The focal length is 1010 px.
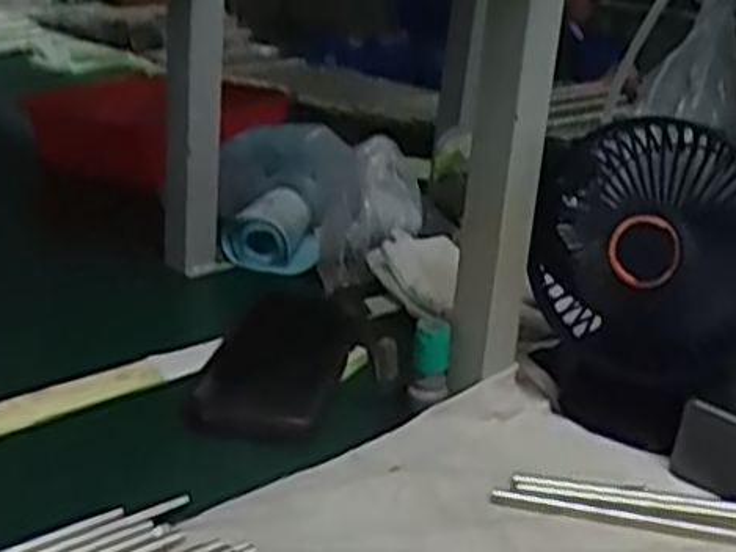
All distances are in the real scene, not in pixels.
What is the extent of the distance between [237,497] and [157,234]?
382 millimetres

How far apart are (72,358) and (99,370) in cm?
2.3

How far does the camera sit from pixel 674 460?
1.890 feet

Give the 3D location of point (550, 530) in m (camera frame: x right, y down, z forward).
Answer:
(0.094, 0.132, 0.516)

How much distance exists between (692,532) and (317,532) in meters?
0.194

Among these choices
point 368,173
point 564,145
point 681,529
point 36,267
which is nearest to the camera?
point 681,529

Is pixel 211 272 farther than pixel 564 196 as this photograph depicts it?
Yes

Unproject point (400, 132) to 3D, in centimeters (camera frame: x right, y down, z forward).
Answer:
(3.7, -15.9, 111.6)

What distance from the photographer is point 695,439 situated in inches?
22.24

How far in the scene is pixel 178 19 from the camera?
798 millimetres

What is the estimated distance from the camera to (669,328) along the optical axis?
62.0 centimetres

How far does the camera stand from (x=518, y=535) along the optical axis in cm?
51.3

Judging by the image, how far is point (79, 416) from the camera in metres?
0.590

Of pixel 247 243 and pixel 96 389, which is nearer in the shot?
pixel 96 389

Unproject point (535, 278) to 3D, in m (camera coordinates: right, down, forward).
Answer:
(0.104, 0.001, 0.622)

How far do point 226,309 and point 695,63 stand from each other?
1.354 ft

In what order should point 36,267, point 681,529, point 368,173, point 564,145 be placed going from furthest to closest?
point 368,173 > point 36,267 > point 564,145 > point 681,529

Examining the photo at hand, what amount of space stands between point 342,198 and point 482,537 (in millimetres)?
379

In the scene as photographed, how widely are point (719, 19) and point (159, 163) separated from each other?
47.4 cm

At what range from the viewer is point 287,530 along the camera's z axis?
49.2 cm

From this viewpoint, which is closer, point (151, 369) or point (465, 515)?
point (465, 515)

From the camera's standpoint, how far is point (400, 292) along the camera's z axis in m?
0.797

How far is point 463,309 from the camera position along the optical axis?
2.032ft
